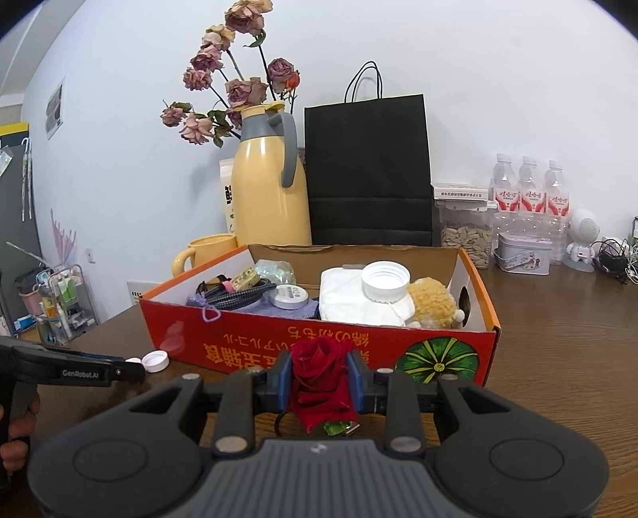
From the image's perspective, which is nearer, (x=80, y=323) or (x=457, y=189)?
(x=457, y=189)

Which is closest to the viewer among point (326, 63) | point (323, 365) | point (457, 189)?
point (323, 365)

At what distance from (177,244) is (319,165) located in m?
0.64

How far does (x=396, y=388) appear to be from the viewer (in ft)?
0.27

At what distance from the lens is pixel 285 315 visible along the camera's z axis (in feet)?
0.93

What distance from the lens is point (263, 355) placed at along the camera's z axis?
0.765 feet

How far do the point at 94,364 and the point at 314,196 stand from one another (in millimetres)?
522

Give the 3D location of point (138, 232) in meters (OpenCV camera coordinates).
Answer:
(-0.728, -0.219, 1.019)

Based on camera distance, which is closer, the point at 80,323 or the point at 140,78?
the point at 140,78

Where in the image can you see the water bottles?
[528, 197]

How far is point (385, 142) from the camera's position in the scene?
503 mm

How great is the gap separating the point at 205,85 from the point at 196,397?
2.309ft

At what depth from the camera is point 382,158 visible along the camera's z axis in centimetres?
51.8

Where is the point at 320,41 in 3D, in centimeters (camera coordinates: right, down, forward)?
(0.1, -61.2, 54.8)

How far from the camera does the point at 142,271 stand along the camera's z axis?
1089 mm

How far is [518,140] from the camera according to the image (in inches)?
18.95

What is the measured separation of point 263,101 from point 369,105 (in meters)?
0.21

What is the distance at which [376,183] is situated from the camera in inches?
21.24
